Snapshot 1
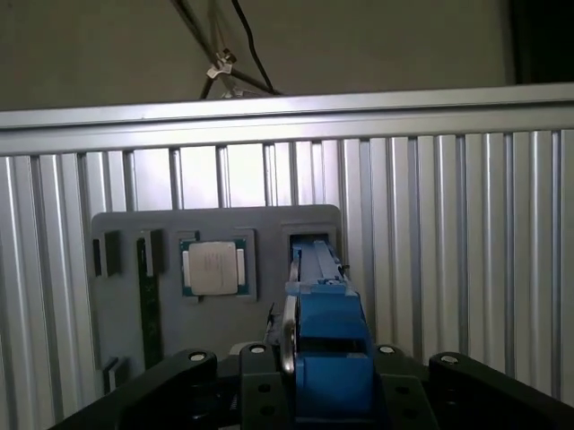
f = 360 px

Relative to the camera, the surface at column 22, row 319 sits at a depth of 0.30 m.
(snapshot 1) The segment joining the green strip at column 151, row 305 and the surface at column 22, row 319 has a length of 0.12 m.
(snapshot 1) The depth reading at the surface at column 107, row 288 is 0.29 m.
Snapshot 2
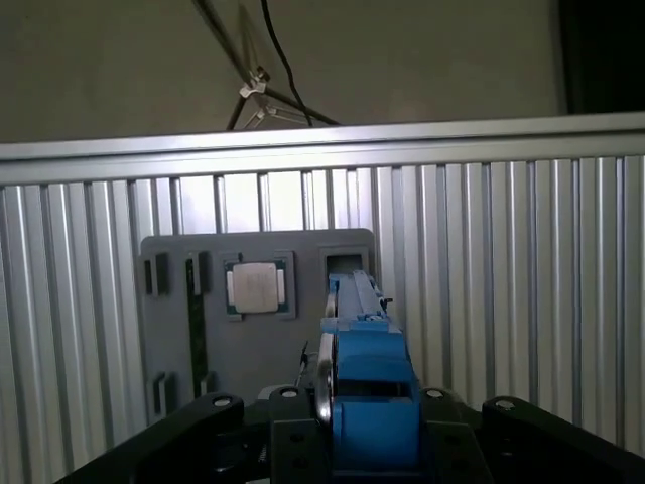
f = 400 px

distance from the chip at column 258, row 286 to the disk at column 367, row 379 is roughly 0.23 m
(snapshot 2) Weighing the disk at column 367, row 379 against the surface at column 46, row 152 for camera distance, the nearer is the disk at column 367, row 379.
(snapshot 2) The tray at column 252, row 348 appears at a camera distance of 0.35 m.
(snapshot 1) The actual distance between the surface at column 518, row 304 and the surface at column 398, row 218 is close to 0.13 m.
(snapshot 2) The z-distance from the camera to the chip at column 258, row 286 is 0.34 m.
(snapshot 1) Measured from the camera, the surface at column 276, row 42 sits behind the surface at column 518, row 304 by 0.78 m.
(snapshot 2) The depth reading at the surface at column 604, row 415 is 0.36 m.
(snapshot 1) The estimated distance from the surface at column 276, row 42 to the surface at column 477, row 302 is 1.01 m.
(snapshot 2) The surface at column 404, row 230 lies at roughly 0.35 m from the camera.
